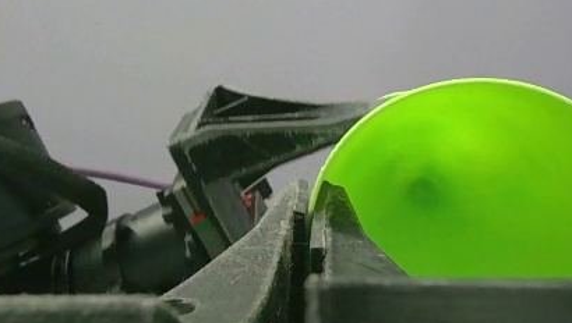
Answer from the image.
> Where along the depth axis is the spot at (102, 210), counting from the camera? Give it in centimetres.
Approximately 28 centimetres.
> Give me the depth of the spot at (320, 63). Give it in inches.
Approximately 27 inches.
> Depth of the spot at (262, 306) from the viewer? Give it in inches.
Approximately 3 inches.
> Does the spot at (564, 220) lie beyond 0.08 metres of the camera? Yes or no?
Yes.
